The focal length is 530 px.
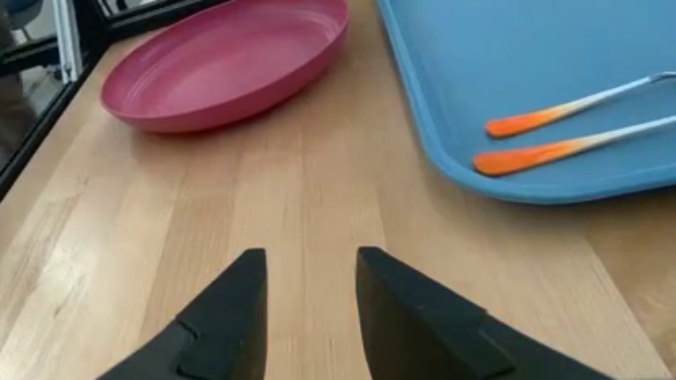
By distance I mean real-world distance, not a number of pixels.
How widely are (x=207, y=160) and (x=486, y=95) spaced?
0.210 meters

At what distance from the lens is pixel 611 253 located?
0.259 meters

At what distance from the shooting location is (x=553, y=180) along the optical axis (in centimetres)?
30.0

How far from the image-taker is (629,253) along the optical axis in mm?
257

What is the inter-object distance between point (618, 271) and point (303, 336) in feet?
0.477

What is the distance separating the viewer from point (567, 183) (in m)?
0.268

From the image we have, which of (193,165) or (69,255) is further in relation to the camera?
(193,165)

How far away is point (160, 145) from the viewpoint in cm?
44.4

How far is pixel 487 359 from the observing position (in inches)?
2.60

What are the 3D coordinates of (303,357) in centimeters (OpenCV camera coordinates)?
(-1.7, 7.9, 25.0)

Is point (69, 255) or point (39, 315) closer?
point (39, 315)

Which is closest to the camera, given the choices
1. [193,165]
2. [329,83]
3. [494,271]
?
[494,271]

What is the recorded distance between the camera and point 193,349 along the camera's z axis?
0.202 ft

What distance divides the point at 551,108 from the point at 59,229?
35.7 centimetres

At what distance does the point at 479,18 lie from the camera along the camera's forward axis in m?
0.475

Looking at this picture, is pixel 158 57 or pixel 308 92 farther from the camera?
pixel 158 57

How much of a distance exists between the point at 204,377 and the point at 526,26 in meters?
0.447

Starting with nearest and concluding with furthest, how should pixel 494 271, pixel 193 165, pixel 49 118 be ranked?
pixel 494 271 → pixel 193 165 → pixel 49 118

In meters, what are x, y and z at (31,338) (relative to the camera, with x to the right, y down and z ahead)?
(-0.186, 0.090, 0.299)

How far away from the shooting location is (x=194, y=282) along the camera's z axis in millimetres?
305

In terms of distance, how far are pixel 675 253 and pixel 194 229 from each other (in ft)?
0.855

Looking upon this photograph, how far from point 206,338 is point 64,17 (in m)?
0.740

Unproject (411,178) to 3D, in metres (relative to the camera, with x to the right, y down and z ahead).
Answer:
(0.044, -0.007, 0.335)
